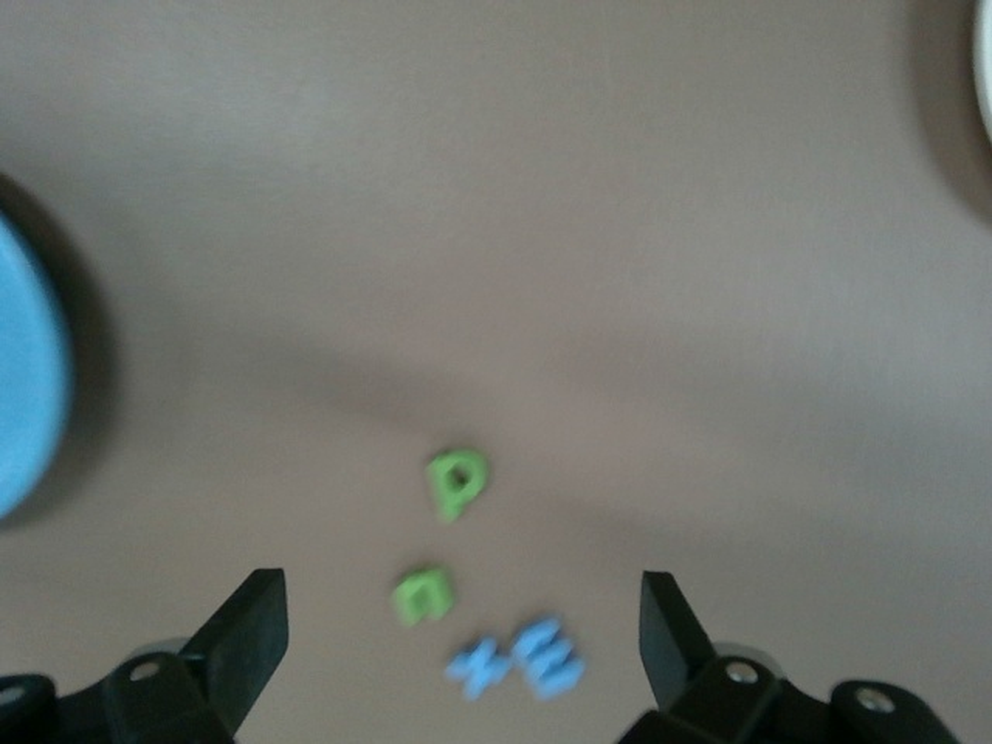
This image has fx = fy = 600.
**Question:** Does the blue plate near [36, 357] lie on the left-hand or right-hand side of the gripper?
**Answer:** left

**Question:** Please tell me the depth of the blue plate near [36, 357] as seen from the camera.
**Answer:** 0.267 m

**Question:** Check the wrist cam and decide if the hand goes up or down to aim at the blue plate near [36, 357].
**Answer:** up

